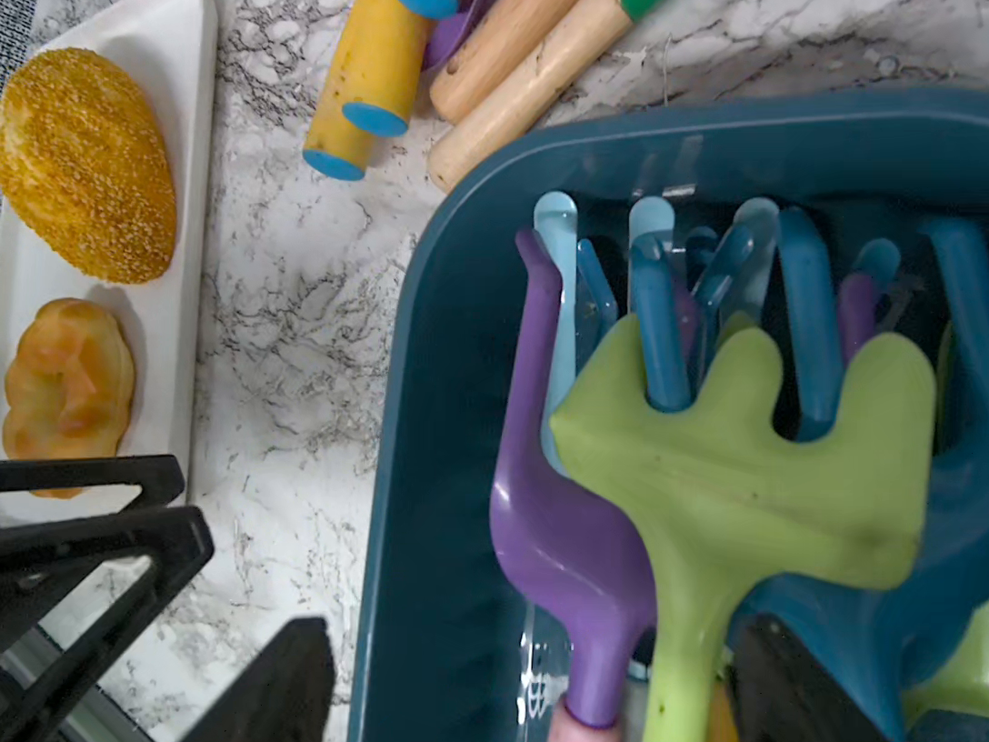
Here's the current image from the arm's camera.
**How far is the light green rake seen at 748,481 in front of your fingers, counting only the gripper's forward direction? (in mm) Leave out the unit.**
27

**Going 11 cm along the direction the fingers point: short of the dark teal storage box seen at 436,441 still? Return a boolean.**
false

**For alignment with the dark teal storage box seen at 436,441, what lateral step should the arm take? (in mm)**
left: 29

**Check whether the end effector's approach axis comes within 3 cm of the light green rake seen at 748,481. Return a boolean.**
false

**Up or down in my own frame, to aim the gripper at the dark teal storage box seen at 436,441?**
down

